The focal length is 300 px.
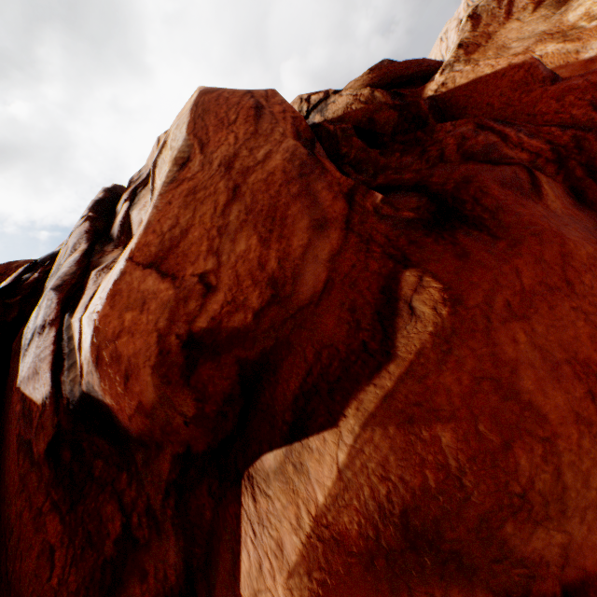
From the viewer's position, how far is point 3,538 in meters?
3.74

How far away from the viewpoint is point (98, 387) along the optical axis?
125 inches

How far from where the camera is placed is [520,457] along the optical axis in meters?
1.73

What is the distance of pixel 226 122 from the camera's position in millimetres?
3812

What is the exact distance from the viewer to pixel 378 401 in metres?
2.06

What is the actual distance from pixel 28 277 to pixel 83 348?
13.9 feet

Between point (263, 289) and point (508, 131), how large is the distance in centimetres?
393

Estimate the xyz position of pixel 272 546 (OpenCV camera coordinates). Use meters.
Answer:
(-0.18, 1.70, 2.05)

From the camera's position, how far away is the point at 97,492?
3.32 metres

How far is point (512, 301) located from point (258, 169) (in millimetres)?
2775

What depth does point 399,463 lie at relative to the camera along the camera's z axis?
6.29 ft

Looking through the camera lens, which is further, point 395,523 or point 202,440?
point 202,440

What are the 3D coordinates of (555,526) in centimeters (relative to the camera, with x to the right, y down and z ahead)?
(147, 130, 170)

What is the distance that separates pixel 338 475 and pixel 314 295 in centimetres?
142

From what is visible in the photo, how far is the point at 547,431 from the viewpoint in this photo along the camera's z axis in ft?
5.71

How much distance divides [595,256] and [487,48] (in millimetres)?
10124

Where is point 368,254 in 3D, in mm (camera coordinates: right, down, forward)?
(598, -376, 2535)

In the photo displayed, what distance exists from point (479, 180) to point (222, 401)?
3178mm

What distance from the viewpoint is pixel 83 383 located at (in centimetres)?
330

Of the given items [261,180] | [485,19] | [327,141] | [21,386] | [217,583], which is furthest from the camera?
[485,19]

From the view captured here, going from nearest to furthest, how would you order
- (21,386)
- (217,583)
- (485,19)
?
(217,583) → (21,386) → (485,19)

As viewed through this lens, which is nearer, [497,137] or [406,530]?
[406,530]

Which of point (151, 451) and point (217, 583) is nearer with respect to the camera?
point (217, 583)
